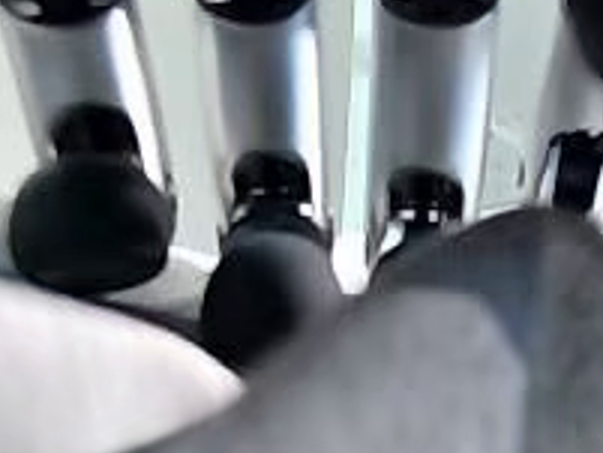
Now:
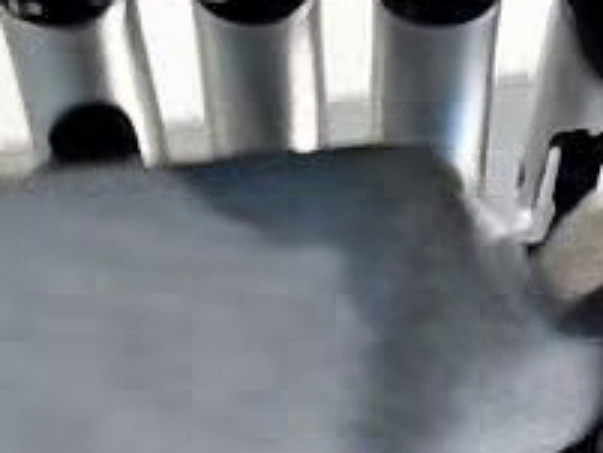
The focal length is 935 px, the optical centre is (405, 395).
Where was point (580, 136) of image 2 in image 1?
on the gripper
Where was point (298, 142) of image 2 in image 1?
on the gripper
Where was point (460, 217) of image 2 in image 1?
on the gripper
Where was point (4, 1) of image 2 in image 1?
on the gripper
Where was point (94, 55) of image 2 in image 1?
on the gripper
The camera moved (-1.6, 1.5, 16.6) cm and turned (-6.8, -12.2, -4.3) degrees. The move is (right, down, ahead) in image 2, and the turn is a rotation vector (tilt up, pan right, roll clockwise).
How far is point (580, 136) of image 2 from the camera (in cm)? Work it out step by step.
Same point in image 1: it moves with the camera, so can't triangulate
Depth ≈ 12.5 cm
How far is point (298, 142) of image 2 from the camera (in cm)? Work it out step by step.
Same point in image 1: it moves with the camera, so can't triangulate
Depth ≈ 14.1 cm
